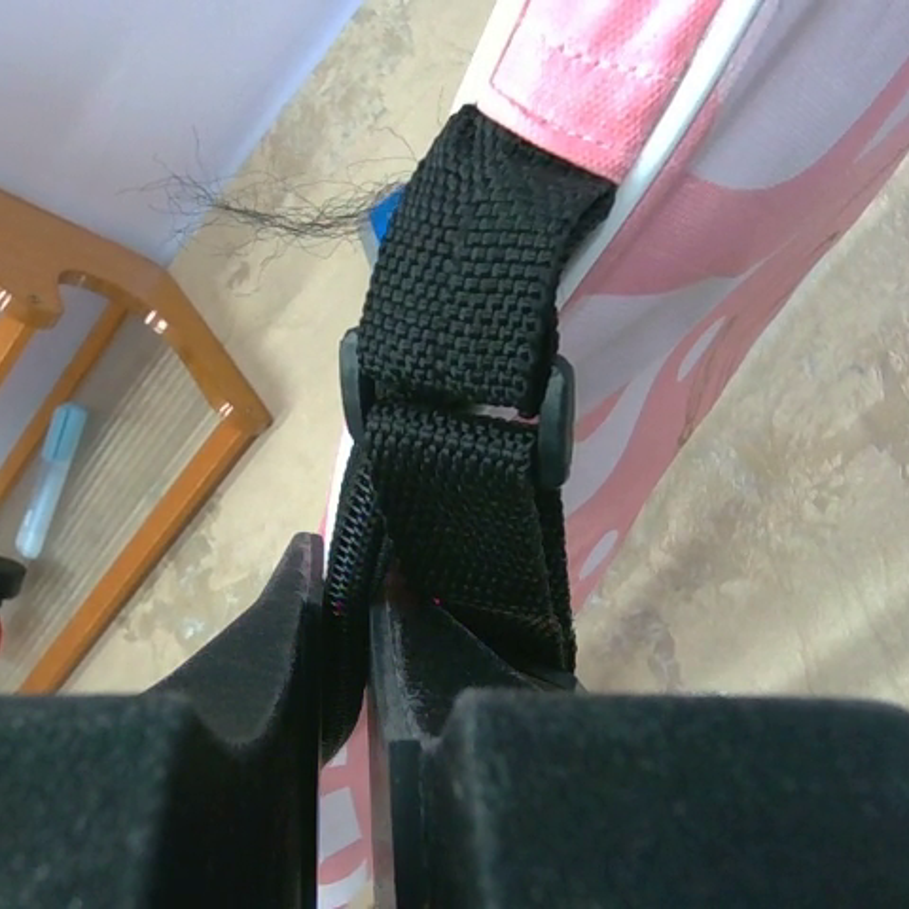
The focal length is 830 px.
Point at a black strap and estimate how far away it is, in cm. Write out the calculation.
Location: (449, 516)
Opposite edges: (351, 428), (566, 447)
Apparent span = sqrt((566 - 351)^2 + (447 - 428)^2) = 216 px
Actual span: about 2.5 cm
Depth = focal length * actual span / apparent span = 830 * 2.5 / 216 = 9.6 cm
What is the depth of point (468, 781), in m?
0.03
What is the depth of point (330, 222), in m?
0.49
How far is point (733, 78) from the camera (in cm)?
9.0
